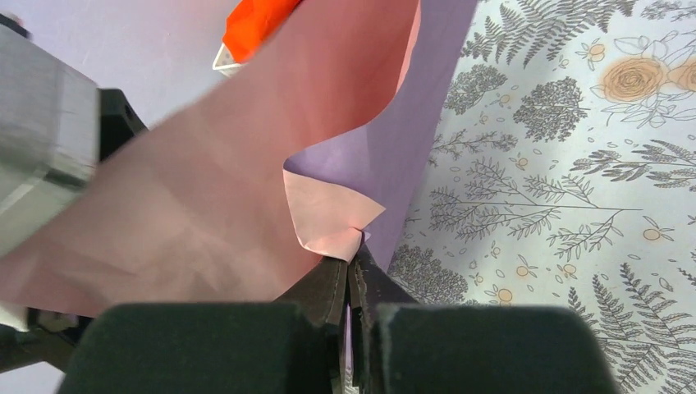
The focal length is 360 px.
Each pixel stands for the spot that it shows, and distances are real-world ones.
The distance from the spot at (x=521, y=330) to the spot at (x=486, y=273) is 11.6 in.
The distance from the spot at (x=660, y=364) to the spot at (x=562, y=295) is 2.5 in.
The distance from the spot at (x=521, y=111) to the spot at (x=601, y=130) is 2.7 in.
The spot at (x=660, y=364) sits 8.6 in from the camera.
